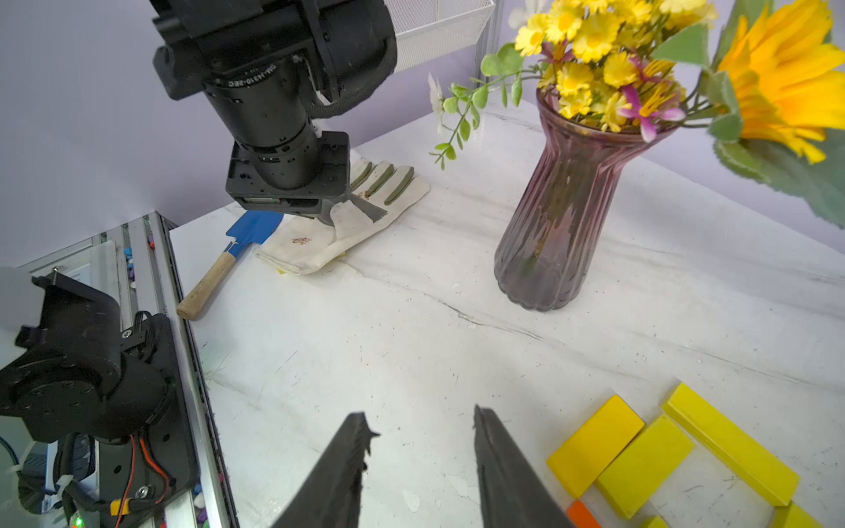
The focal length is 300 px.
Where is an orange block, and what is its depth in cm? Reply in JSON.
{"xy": [576, 512], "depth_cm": 23.5}
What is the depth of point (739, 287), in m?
0.360
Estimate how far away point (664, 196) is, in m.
0.458
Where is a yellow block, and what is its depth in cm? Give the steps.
Pixel: (737, 449)
Edge pixels: (721, 460), (743, 432)
Span in the image = √((743 - 721)² + (460 - 432)²) = 36 px
Physical span ≈ 3.1 cm
Distance = focal length × physical span / span in the image = 300 × 3.1 / 36 = 25.8 cm
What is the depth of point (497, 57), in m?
0.209
